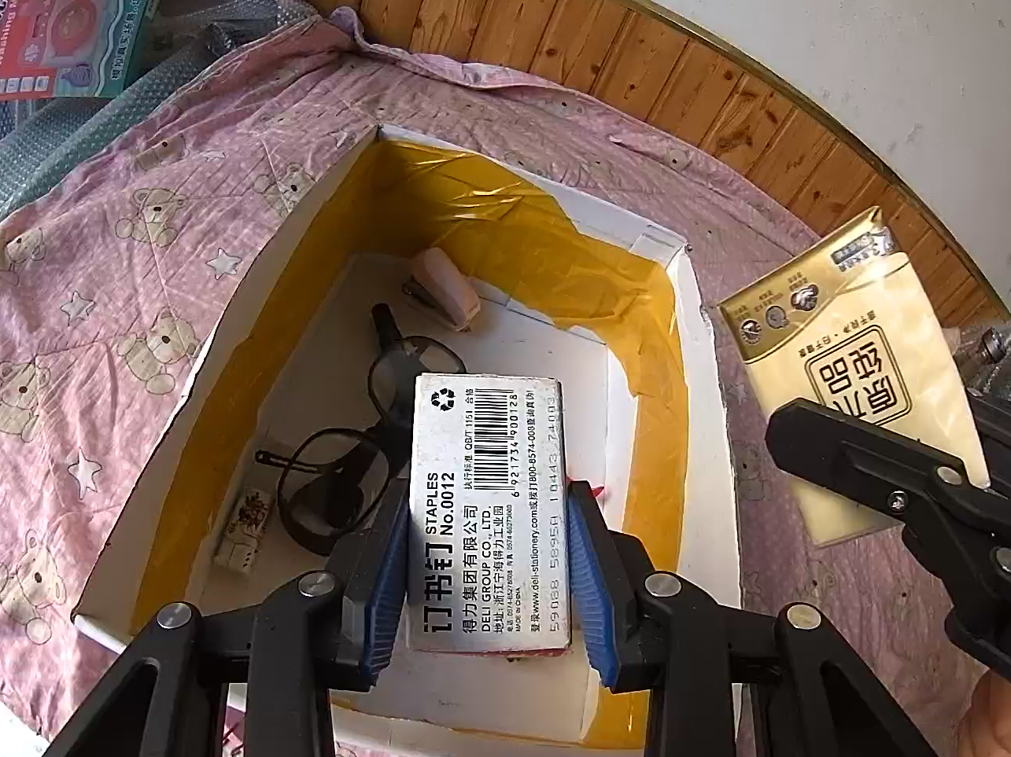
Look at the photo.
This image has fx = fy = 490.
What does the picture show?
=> A black gripper holds a small printed box over an open white box containing glasses and a stapler, while another gripper holds a gold packet at the right.
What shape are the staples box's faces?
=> Rectangular
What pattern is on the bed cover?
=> It has teddy bears and stars on it.
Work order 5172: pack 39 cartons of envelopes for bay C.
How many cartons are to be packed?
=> The work order says to pack 39 cartons.
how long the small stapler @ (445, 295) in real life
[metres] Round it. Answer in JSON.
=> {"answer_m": 0.06}
